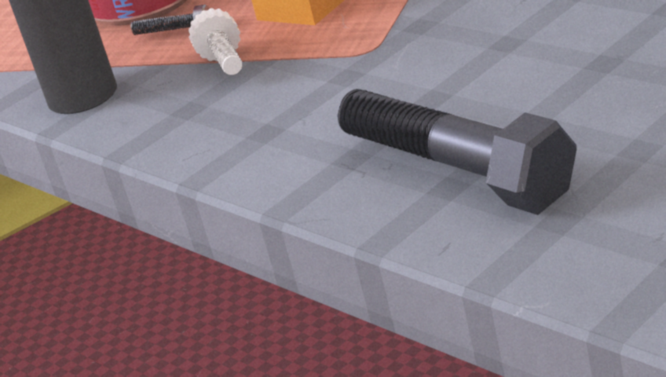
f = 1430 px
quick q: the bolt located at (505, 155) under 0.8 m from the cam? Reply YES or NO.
YES
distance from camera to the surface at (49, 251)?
2.196 m
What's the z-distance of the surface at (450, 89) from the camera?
0.502 m
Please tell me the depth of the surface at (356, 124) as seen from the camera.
0.467 m
